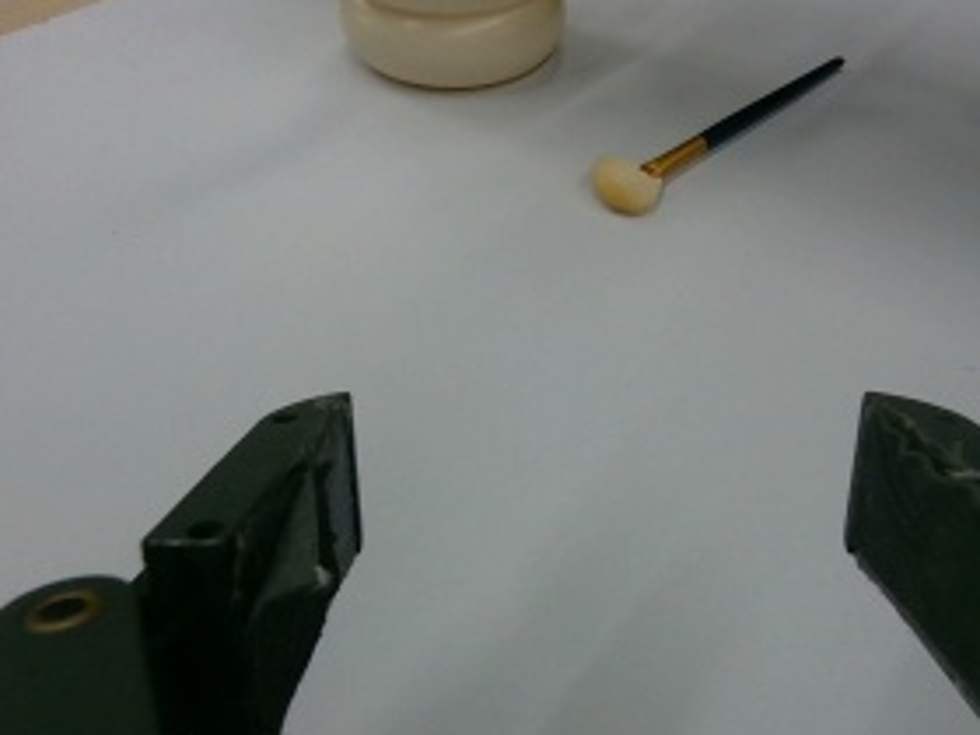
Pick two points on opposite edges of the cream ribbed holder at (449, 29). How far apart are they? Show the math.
Real size ≈ 9.6 cm
Edge pixels: (344, 28), (561, 28)
Size in the image = 561 - 344 = 217 px
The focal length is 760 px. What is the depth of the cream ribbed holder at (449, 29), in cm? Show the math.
Depth = focal length × real size / size in the image = 760 × 9.6 / 217 = 33.6 cm
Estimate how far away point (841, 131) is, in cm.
33.2
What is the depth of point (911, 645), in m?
0.180
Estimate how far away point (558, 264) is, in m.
0.267
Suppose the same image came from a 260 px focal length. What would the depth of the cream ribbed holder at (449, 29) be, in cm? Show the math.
Depth = focal length × real size / size in the image = 260 × 9.6 / 217 = 11.5 cm
